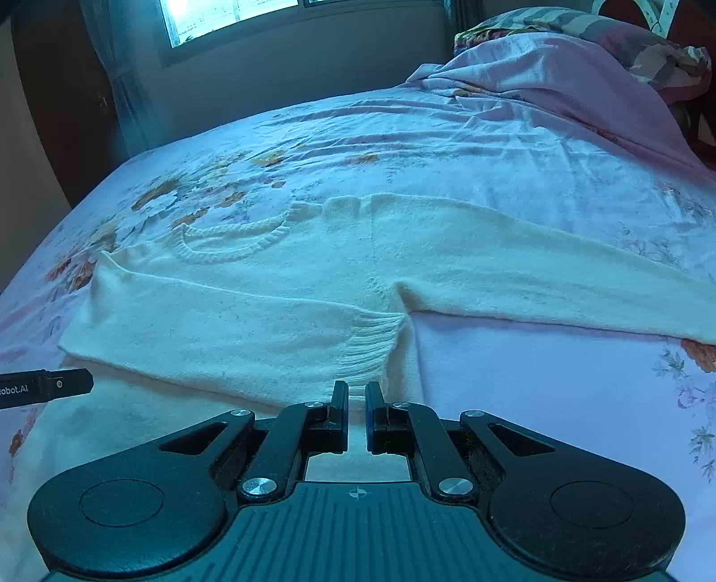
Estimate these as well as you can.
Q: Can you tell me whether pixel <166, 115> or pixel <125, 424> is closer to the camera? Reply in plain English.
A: Checking pixel <166, 115> against pixel <125, 424>, the one with less depth is pixel <125, 424>.
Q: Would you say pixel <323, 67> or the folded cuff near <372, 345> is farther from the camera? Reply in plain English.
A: Between pixel <323, 67> and the folded cuff near <372, 345>, the one lying at greater depth is pixel <323, 67>.
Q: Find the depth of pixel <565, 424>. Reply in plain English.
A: In camera coordinates, pixel <565, 424> has a depth of 6.3 in.
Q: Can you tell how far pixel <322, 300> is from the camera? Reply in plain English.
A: The image puts pixel <322, 300> at a depth of 10.3 in.
